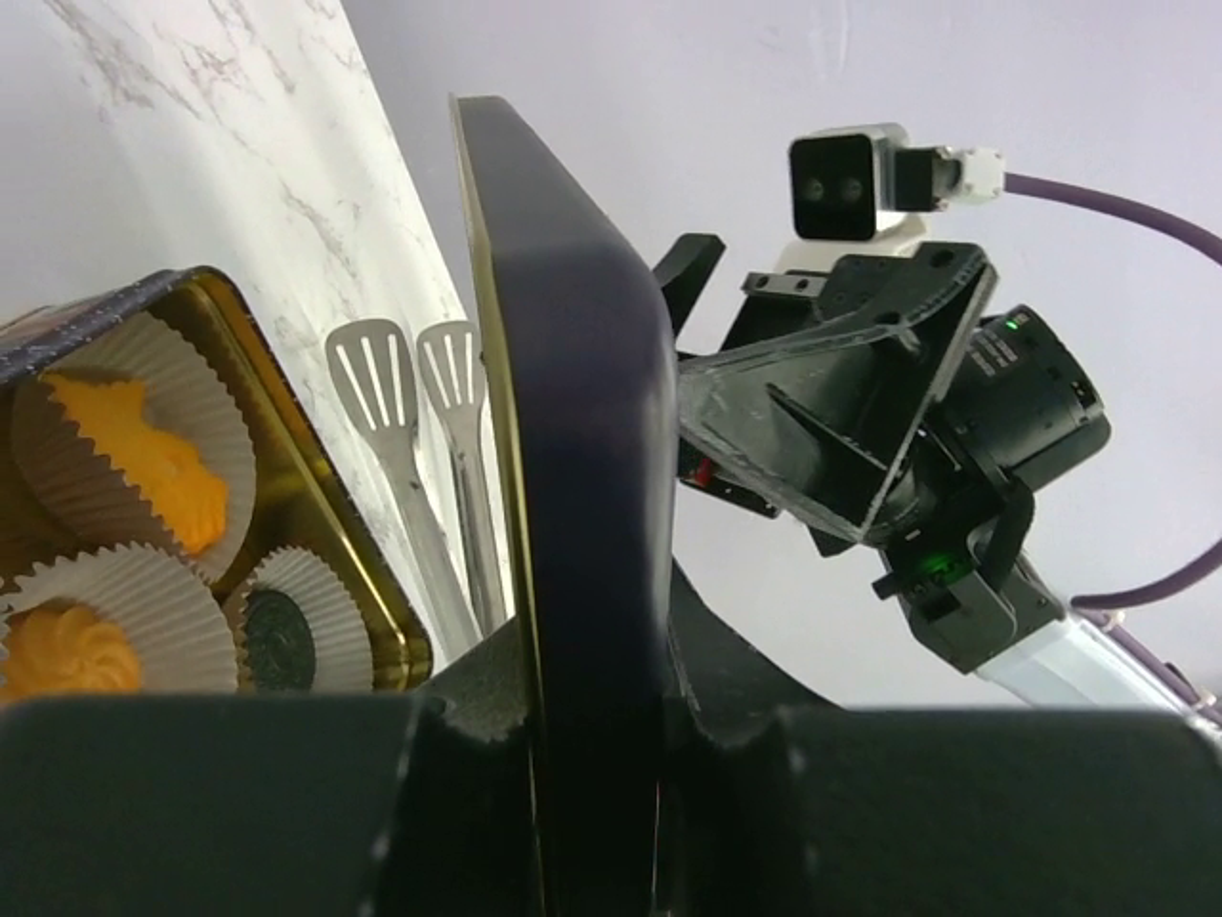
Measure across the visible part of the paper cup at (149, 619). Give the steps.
True size ≈ 5.9 cm
Edge pixels: (39, 563), (235, 663)
Apparent size = √((235 - 39)² + (663 - 563)²) = 220 px
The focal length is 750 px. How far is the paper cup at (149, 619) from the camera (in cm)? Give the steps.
Depth = focal length × true size / apparent size = 750 × 5.9 / 220 = 20.1 cm
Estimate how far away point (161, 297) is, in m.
0.197
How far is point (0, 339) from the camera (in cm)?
17.7
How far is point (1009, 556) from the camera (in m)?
0.327
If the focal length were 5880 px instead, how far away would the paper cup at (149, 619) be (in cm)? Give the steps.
Depth = focal length × true size / apparent size = 5880 × 5.9 / 220 = 157.7 cm
